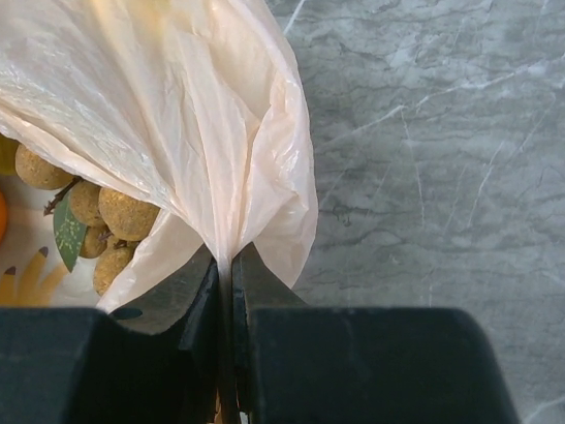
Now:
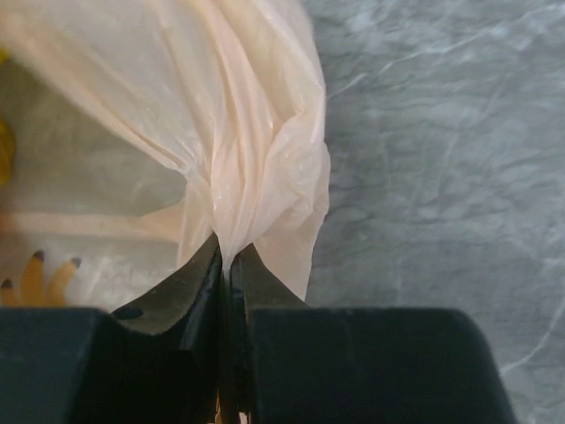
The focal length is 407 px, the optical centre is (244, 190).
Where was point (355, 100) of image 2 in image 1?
[392, 130]
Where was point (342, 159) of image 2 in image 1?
[377, 185]
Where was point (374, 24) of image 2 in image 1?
[413, 60]
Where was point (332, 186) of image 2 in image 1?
[365, 211]
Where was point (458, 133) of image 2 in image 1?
[493, 166]
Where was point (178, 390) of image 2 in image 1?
on the gripper
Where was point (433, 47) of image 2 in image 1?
[470, 82]
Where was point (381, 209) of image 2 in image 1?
[414, 235]
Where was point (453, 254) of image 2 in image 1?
[486, 284]
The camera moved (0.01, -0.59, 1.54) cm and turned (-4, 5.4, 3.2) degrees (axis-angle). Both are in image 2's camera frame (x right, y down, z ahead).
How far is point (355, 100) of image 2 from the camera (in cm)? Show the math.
In image 1: (392, 130)
Lens distortion: small
Without the rotation = (392, 130) rotated by (4, -5.4, -3.2) degrees = (347, 96)
Shift in x = 347 - 355 = -8 px, too small to triangulate
Depth by eye ~ 22.0 cm
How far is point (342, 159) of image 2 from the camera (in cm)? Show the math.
In image 1: (377, 185)
Lens distortion: small
Without the rotation = (377, 185) rotated by (4, -5.4, -3.2) degrees = (335, 151)
Shift in y = 151 - 159 = -8 px, too small to triangulate
Depth by eye ~ 22.0 cm
